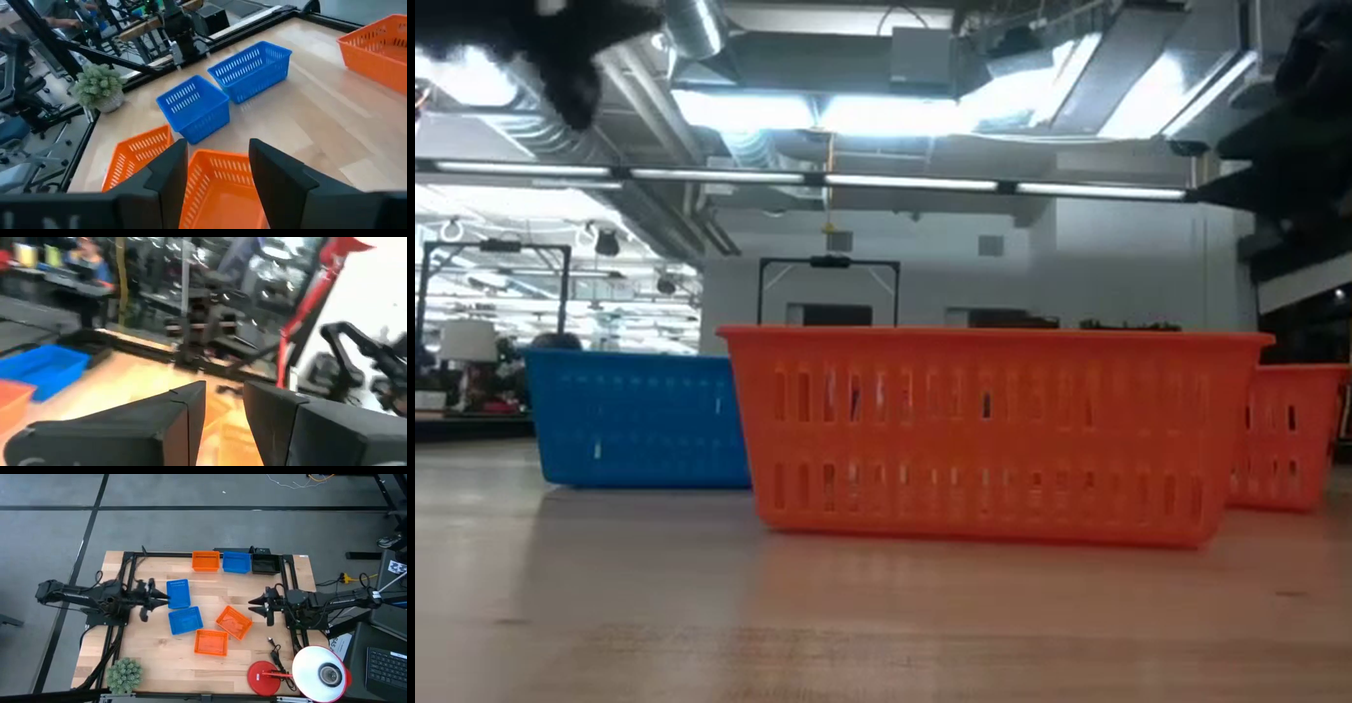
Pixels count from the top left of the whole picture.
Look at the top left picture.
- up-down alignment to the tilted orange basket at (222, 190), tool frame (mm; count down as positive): 137
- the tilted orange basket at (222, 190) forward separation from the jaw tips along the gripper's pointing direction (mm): 125
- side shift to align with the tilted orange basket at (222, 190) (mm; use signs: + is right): 18
